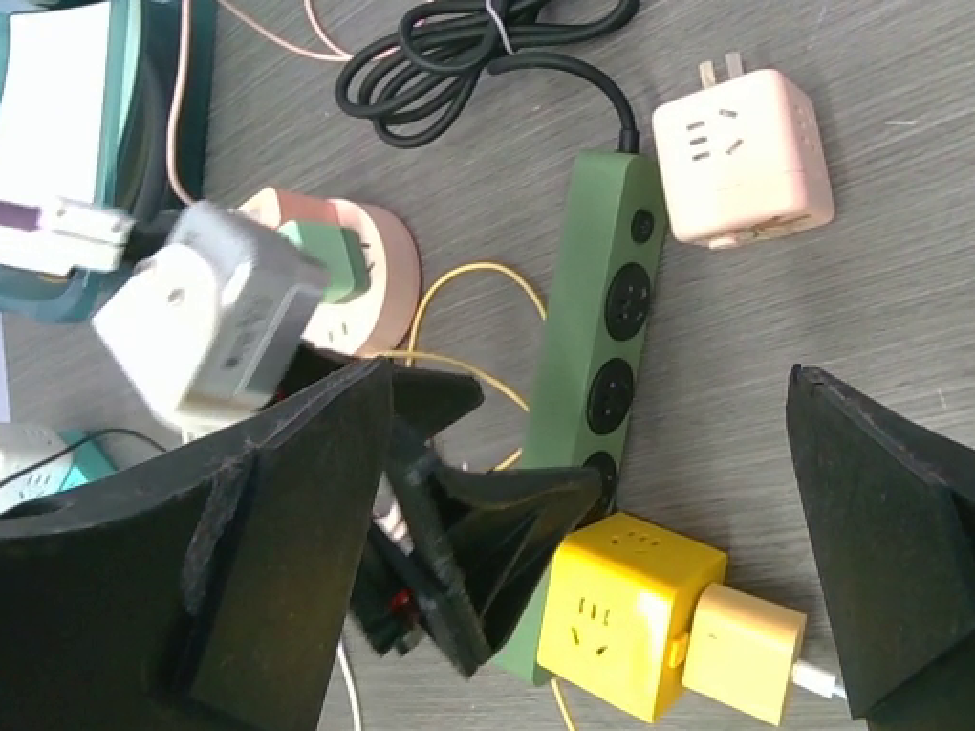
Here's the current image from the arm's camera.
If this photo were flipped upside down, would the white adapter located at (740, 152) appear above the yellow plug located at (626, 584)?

no

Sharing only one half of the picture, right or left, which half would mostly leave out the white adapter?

left

